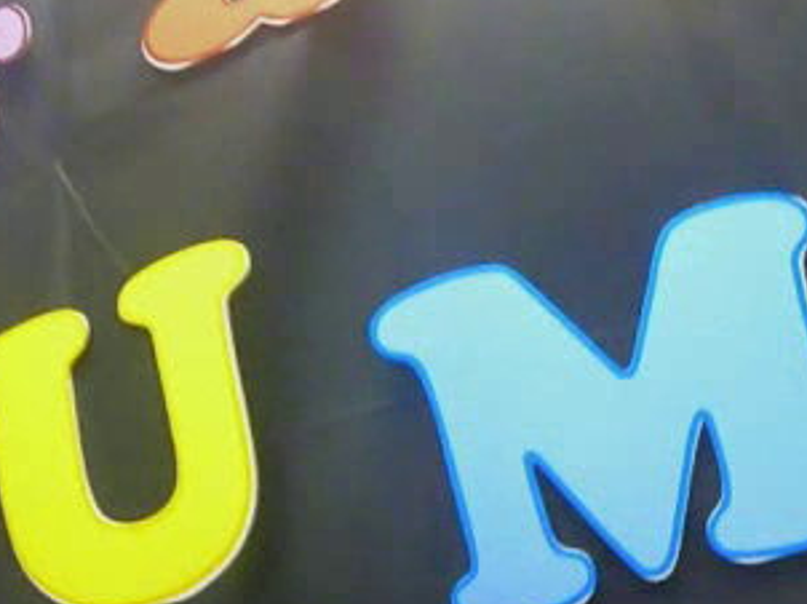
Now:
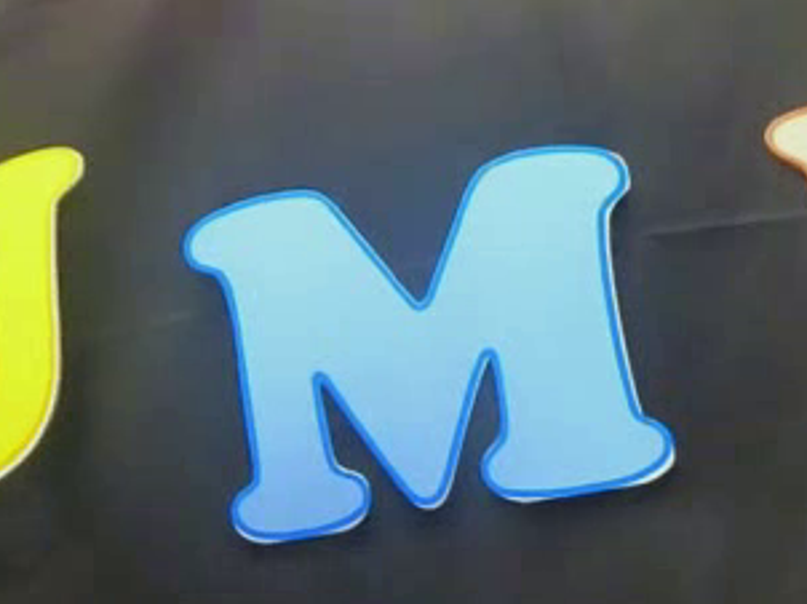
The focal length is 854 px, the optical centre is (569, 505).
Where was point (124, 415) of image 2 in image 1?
[323, 511]
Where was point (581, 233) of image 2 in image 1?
[778, 283]
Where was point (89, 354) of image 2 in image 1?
[281, 452]
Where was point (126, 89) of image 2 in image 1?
[275, 174]
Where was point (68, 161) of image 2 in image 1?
[231, 255]
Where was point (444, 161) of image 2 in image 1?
[626, 221]
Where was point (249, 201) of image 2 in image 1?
[432, 281]
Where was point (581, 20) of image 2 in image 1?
[729, 63]
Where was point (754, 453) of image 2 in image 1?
out of view
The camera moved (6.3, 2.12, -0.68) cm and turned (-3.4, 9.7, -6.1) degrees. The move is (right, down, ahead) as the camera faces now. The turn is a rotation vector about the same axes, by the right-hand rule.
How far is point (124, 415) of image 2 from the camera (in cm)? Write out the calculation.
In image 1: (323, 511)
Lens distortion: too large to triangulate
Depth ≈ 60.3 cm
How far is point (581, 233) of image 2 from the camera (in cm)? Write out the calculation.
In image 1: (778, 283)
Lens distortion: too large to triangulate
Depth ≈ 60.9 cm
